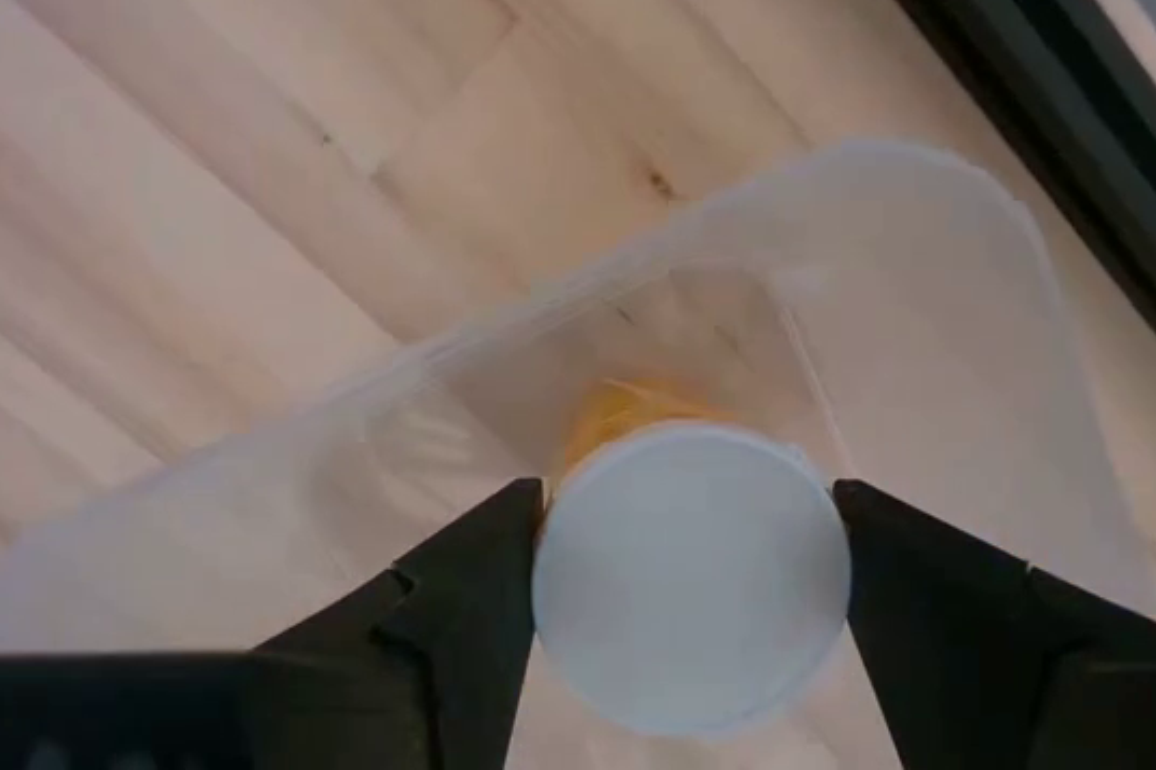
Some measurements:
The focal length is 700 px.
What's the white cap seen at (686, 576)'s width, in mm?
43
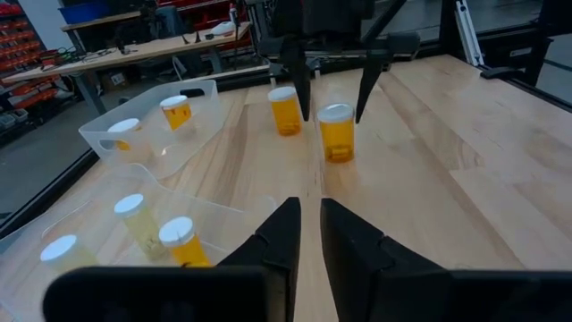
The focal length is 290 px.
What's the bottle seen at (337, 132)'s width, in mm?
40
